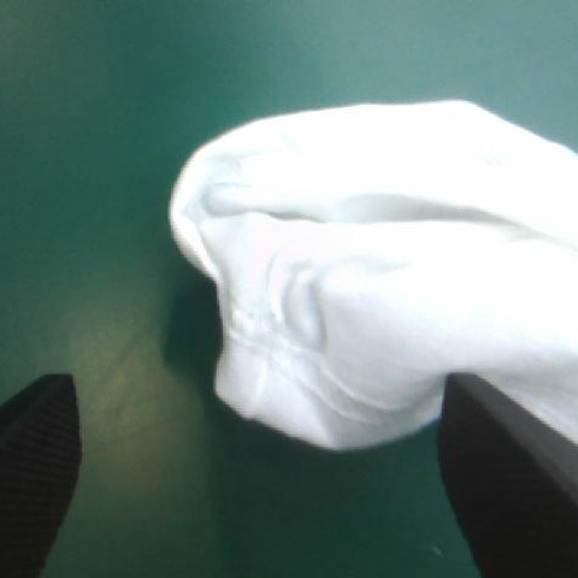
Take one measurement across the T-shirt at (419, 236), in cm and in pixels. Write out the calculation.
Actual size ≈ 7.7 cm
Endpoints: (398, 437), (433, 103)
Apparent size = sqrt((433 - 398)^2 + (437 - 103)^2) = 336 px
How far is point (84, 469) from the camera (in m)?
0.16
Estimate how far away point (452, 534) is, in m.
0.15
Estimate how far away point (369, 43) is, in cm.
14.7
